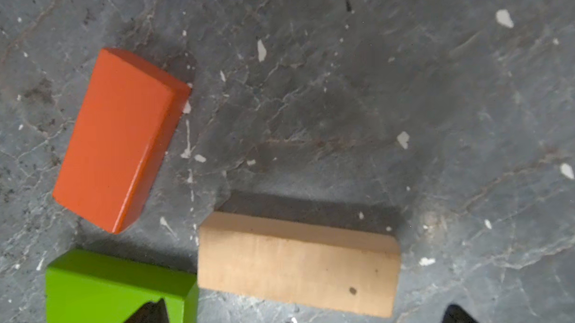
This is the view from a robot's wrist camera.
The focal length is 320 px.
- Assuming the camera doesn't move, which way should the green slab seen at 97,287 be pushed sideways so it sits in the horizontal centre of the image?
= right
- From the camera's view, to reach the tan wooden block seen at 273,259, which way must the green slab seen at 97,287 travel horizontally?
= right
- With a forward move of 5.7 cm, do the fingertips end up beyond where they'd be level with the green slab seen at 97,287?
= Yep
